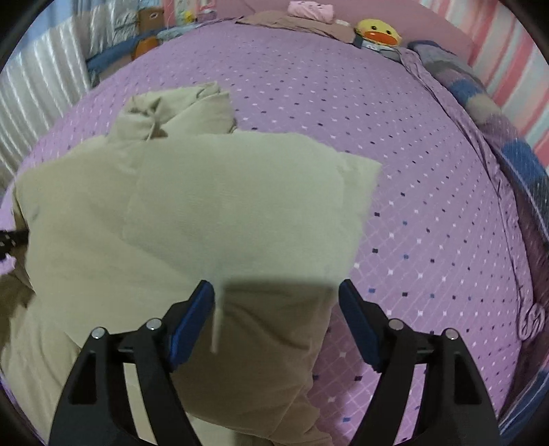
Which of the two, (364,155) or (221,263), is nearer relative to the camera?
(221,263)

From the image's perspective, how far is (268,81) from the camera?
41.2cm

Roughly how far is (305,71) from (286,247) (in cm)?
54.9

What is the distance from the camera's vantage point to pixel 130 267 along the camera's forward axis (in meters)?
0.147

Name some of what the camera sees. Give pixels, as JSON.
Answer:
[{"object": "orange beak", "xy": [377, 35]}]

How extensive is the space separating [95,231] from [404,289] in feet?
1.163

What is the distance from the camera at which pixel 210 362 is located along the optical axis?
12.4 cm

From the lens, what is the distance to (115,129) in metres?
0.212

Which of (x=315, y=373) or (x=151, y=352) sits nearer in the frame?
(x=151, y=352)

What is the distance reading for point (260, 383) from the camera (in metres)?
0.121

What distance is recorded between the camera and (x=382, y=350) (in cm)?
6.3

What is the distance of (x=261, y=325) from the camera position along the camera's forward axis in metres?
0.137

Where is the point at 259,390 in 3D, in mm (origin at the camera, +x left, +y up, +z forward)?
(11, -119, 119)

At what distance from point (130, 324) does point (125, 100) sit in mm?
519

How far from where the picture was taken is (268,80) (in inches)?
16.28

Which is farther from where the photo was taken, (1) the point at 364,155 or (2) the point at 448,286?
(1) the point at 364,155

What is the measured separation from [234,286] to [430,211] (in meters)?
0.332

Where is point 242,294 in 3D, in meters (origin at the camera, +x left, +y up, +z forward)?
(0.023, -0.049, 0.145)
